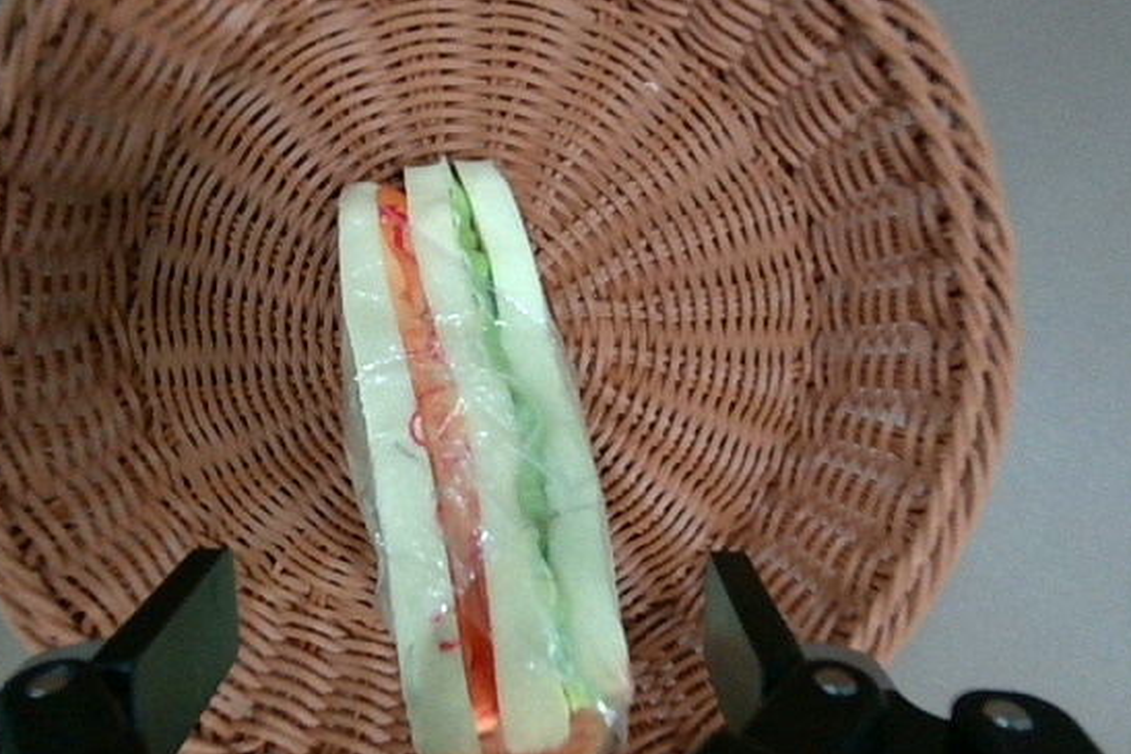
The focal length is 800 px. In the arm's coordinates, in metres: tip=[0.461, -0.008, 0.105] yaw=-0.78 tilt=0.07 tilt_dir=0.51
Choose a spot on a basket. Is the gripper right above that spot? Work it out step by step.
Basket: pixel (758, 215)
Spot straight below the gripper: (476, 564)
Offset right in the picture ≈ 0.084 m
Offset up in the picture ≈ 0.072 m
Picture right, in the arm's axes = (cos(yaw), sin(yaw)) = (cos(-0.78), sin(-0.78)) = (0.711, -0.703)
Picture up, in the arm's axes = (-sin(yaw), cos(yaw)) = (0.703, 0.711)
Move = offset right * picture right + offset up * picture up = 0.084 * (0.711, -0.703) + 0.072 * (0.703, 0.711) = (0.110, -0.008) m
Goal = tip + move = (0.461, -0.008) + (0.110, -0.008) = (0.571, -0.016) m
Distance to move = sqrt(0.110^2 + (-0.008)^2) = 0.110 m
Lined up (within 0.02 m)? 0.110 >= 0.02, so no
